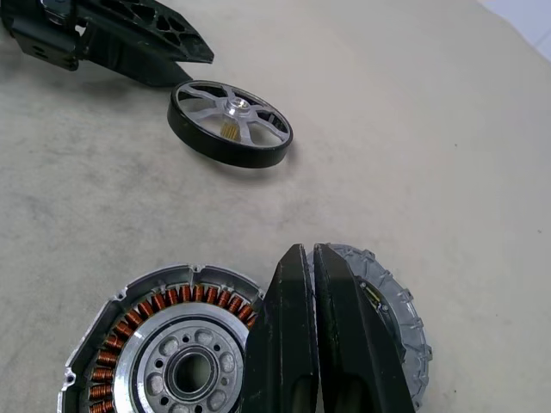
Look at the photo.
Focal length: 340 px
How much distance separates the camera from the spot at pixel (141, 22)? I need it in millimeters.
208
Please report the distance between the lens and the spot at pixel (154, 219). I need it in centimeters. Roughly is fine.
20
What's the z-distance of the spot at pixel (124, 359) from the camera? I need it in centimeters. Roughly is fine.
13
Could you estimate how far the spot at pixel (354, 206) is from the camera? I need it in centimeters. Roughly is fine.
26
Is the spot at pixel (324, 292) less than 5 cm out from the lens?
no
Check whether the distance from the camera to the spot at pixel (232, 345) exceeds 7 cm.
yes
